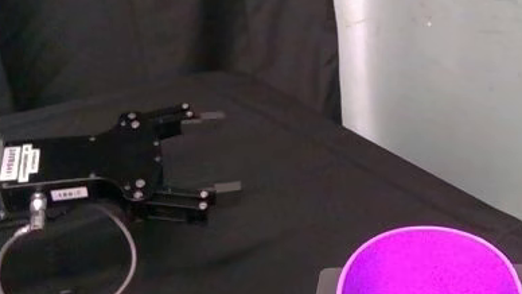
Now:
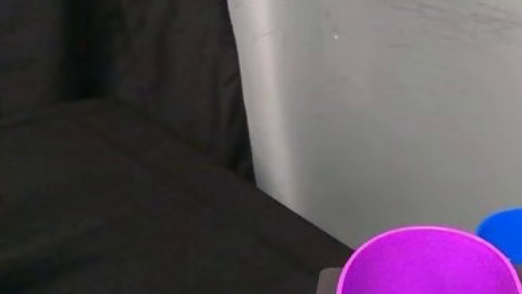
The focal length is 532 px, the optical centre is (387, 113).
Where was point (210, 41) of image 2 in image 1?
[315, 25]
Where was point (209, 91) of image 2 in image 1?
[311, 70]
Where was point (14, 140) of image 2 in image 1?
[165, 101]
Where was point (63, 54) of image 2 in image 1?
[199, 31]
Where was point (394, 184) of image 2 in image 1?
[477, 159]
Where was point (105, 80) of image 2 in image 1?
[227, 56]
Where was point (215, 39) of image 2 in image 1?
[320, 24]
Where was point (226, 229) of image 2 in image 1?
[360, 174]
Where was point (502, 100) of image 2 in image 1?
out of view
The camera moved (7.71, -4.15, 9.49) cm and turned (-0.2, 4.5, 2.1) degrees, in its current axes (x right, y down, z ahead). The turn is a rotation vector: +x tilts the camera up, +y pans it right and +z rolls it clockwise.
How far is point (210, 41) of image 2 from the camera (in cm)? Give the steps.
Match in image 1: (315, 25)
Lens distortion: small
With the camera's turn undone = (315, 25) rotated by (0.2, -4.5, -2.1) degrees = (269, 25)
Parallax in x = 269 - 210 = 59 px
Pixels from centre = 269 - 387 = -118 px
Depth = (focal length * move right - pixels from centre * move ahead) / parallax = (532 * 7.71 - (-118) * 9.49) / 59 = (4101.72 - (-1119.82)) / 59 = 5221.54 / 59 = 88.5 cm
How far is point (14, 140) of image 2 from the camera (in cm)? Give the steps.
Match in image 1: (165, 101)
Lens distortion: too large to triangulate
Depth: about 64.7 cm
